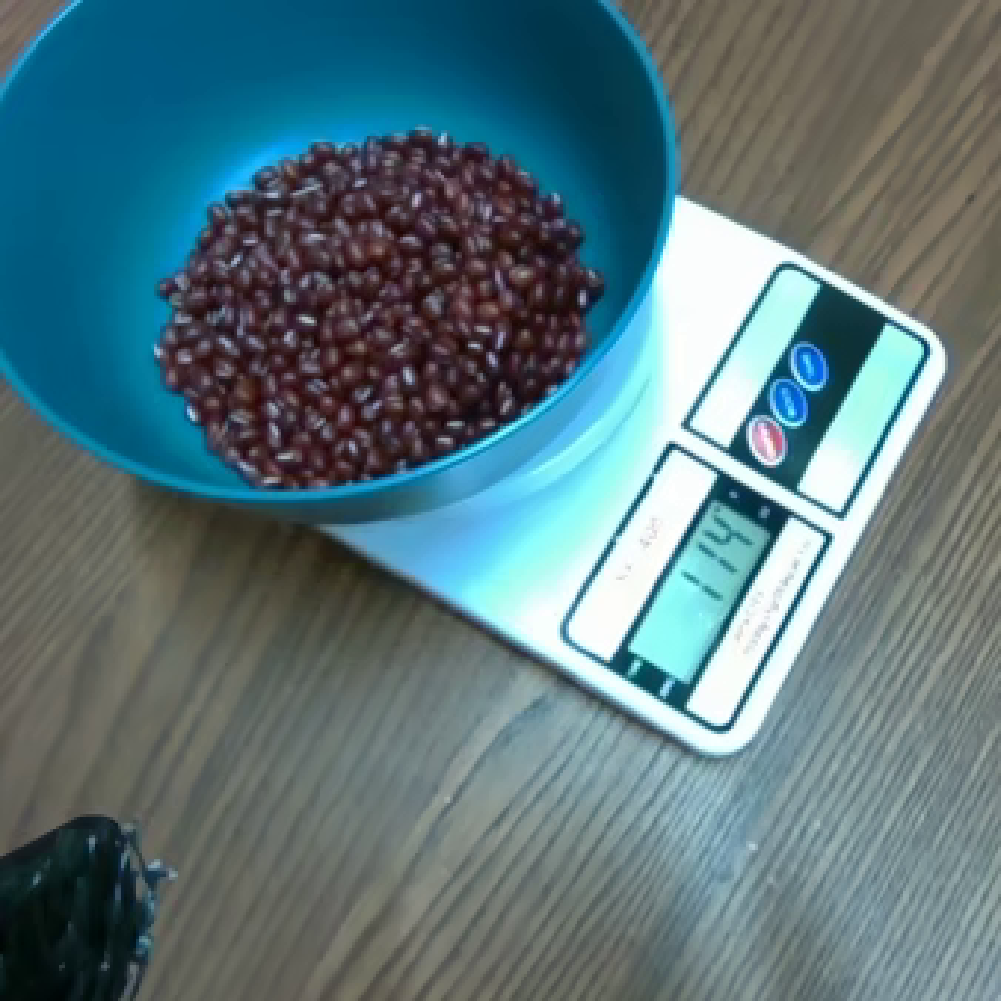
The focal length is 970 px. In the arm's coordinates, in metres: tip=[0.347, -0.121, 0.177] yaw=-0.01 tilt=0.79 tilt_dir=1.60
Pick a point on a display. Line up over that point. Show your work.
Display: at (727, 546)
Spot straight below the gripper: (627, 874)
Offset right in the picture ≈ 0.028 m
Offset up in the picture ≈ 0.090 m
Picture right, in the arm's axes = (cos(yaw), sin(yaw)) = (cos(-0.01), sin(-0.01)) = (1.000, -0.010)
Picture up, in the arm's axes = (-sin(yaw), cos(yaw)) = (0.010, 1.000)
Move = offset right × picture right + offset up × picture up = 0.028 × (1.000, -0.010) + 0.090 × (0.010, 1.000) = (0.029, 0.090) m
Target = tip + move = (0.347, -0.121) + (0.029, 0.090) = (0.376, -0.031) m
Length of the move = √(0.029² + 0.090²) = 0.095 m
Lined up already (within 0.02 m)? 0.095 ≥ 0.02, so no
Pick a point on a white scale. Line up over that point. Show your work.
White scale: at (647, 558)
Spot straight below the gripper: (627, 874)
Offset right in the picture ≈ 0.005 m
Offset up in the picture ≈ 0.086 m
Picture right, in the arm's axes = (cos(yaw), sin(yaw)) = (cos(-0.01), sin(-0.01)) = (1.000, -0.010)
Picture up, in the arm's axes = (-sin(yaw), cos(yaw)) = (0.010, 1.000)
Move = offset right × picture right + offset up × picture up = 0.005 × (1.000, -0.010) + 0.086 × (0.010, 1.000) = (0.006, 0.086) m
Target = tip + move = (0.347, -0.121) + (0.006, 0.086) = (0.353, -0.035) m
Length of the move = √(0.006² + 0.086²) = 0.086 m
Lined up already (within 0.02 m)? 0.086 ≥ 0.02, so no
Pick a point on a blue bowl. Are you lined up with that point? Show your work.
Blue bowl: at (167, 93)
Spot straight below the gripper: (627, 874)
Offset right in the picture ≈ -0.128 m
Offset up in the picture ≈ 0.203 m
Picture right, in the arm's axes = (cos(yaw), sin(yaw)) = (cos(-0.01), sin(-0.01)) = (1.000, -0.010)
Picture up, in the arm's axes = (-sin(yaw), cos(yaw)) = (0.010, 1.000)
Move = offset right × picture right + offset up × picture up = -0.128 × (1.000, -0.010) + 0.203 × (0.010, 1.000) = (-0.126, 0.204) m
Target = tip + move = (0.347, -0.121) + (-0.126, 0.204) = (0.221, 0.083) m
Length of the move = √((-0.126)² + 0.204²) = 0.240 m
Lined up (within 0.02 m)? 0.240 ≥ 0.02, so no
